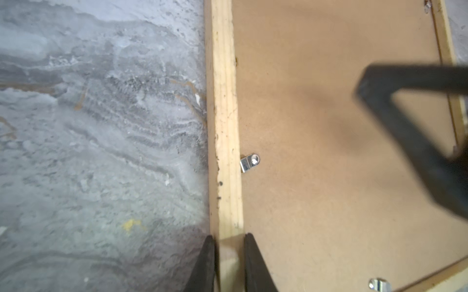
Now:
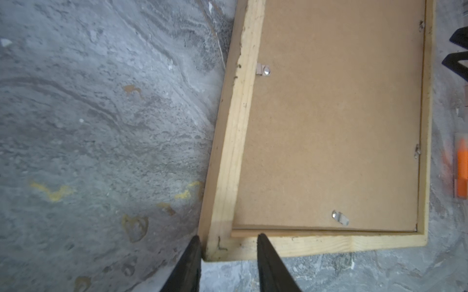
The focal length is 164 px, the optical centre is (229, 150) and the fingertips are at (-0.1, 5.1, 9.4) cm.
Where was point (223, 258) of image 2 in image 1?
out of view
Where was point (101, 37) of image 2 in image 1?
[92, 183]
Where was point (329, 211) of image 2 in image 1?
[364, 283]
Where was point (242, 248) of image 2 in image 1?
out of view
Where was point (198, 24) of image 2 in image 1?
[188, 123]
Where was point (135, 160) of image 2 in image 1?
out of view
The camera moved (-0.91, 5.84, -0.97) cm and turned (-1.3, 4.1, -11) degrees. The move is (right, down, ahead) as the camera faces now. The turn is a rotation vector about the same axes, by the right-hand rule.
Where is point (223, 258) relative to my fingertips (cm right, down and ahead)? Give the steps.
Match in image 1: out of view, so can't triangulate
Depth by eye ≈ 9.6 cm
Right of the camera ≈ -0.3 cm
Down from the camera ≈ 5.9 cm
From the fingertips = (right, down, depth) - fingertips = (-0.3, 5.9, 9.6) - (-0.1, 5.1, 9.4) = (-0.2, 0.8, 0.2) cm
Is that point where the fingertips would close? yes
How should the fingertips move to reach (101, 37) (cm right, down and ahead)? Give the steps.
Match in image 1: (92, 183)
Lens distortion: small, but non-square pixels can throw off triangulation
Depth by eye ≈ 9.1 cm
Right of the camera ≈ -7.1 cm
Down from the camera ≈ -5.9 cm
From the fingertips = (right, down, depth) - fingertips = (-7.1, -5.9, 9.1) - (-0.1, 5.1, 9.4) = (-7.0, -11.0, -0.3) cm
Is that point where the fingertips would close? no
